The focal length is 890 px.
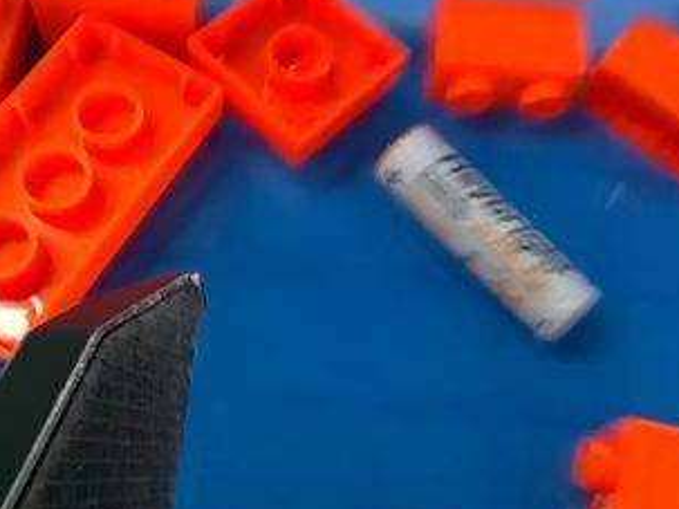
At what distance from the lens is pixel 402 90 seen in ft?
0.619

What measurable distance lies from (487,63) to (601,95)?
29mm

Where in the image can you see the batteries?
[485, 227]

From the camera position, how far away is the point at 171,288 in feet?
0.314

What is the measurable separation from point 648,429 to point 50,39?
135 mm

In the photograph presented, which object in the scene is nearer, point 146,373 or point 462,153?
point 146,373

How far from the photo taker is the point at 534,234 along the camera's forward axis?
168 mm

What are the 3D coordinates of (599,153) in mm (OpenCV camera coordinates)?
(56, -22, 189)

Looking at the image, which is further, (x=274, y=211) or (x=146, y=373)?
(x=274, y=211)

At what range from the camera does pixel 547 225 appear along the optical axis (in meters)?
0.182

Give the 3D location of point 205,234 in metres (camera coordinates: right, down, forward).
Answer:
(-0.026, -0.004, 0.172)

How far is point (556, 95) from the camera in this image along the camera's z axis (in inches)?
7.01

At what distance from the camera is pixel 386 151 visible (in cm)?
18.3

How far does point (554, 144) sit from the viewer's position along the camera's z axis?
18.9 centimetres

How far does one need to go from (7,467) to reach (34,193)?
103 millimetres

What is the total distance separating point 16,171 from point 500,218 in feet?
0.289

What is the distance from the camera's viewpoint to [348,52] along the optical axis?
181 millimetres

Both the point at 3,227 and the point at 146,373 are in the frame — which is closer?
the point at 146,373
